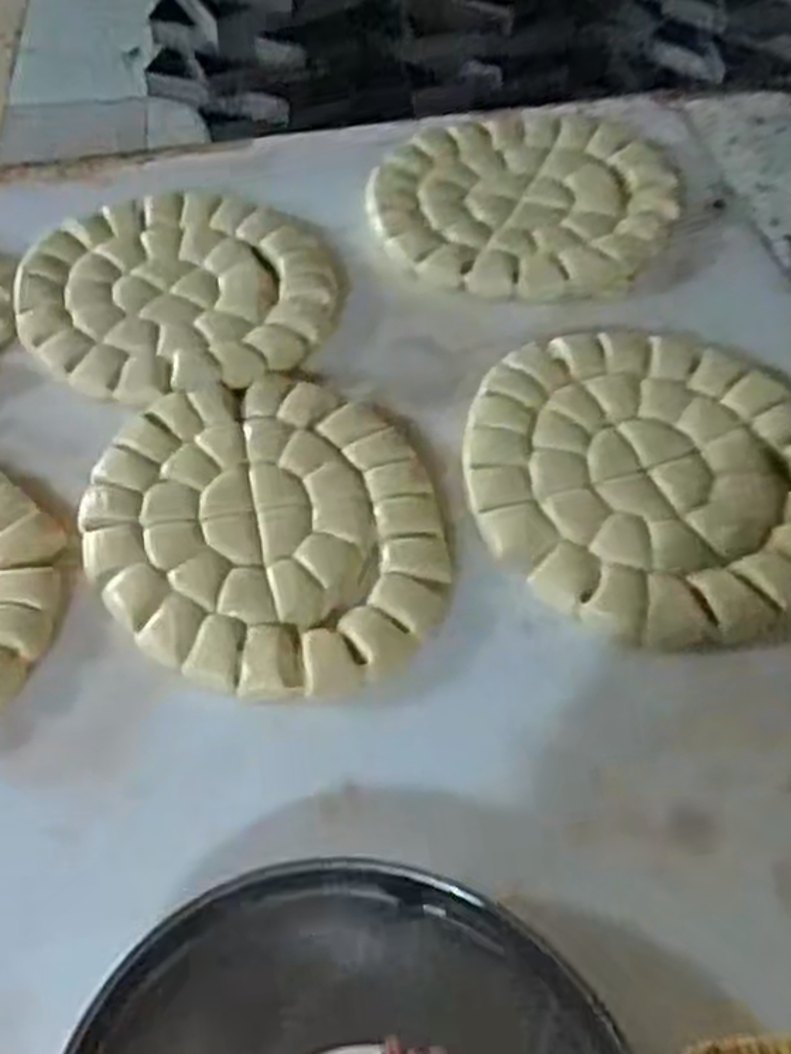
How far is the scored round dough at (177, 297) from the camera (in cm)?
93.4
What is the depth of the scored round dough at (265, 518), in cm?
77.6
